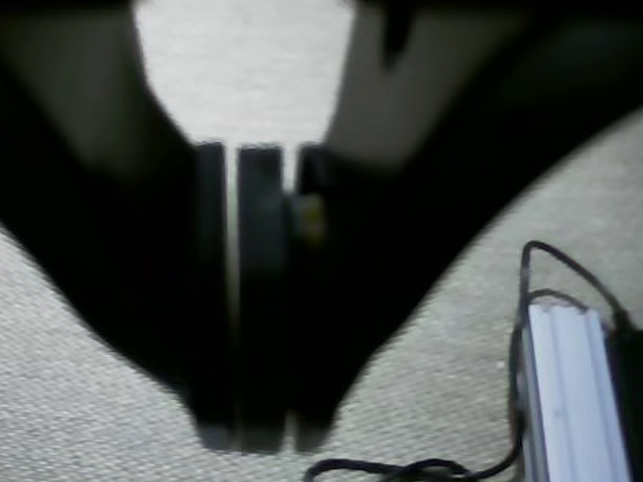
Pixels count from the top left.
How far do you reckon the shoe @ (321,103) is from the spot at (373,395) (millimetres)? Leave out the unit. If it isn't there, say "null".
null

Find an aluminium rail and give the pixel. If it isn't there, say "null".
(575,408)

